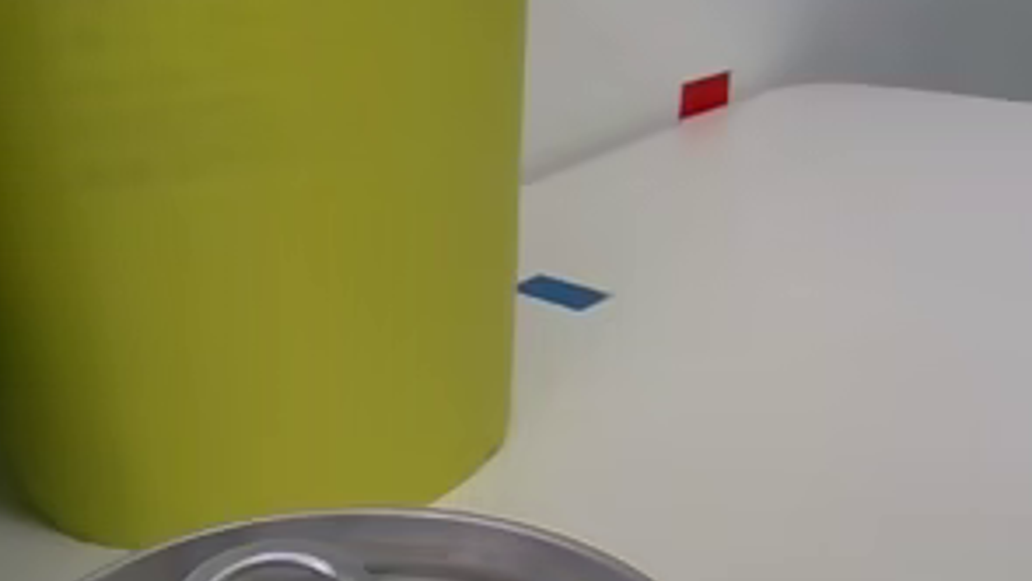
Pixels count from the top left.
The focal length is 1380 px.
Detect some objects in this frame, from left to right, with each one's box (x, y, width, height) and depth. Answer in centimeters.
- blue tape piece: [518, 273, 91, 39], 52.1 cm
- red tape piece: [679, 70, 52, 49], 71.9 cm

